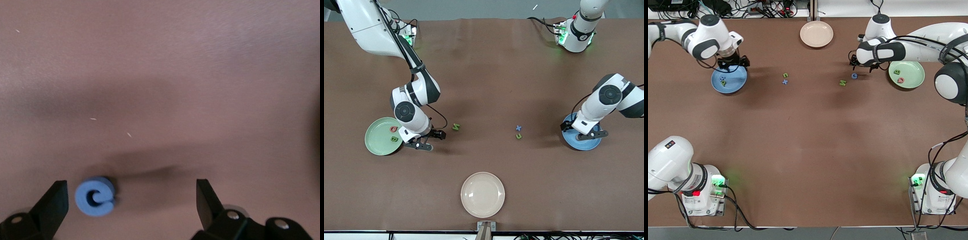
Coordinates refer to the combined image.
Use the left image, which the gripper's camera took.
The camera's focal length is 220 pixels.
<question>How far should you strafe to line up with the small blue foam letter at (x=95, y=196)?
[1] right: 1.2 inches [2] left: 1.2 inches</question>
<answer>[2]</answer>
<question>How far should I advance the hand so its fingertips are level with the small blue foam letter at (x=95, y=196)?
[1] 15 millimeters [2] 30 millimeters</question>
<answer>[1]</answer>
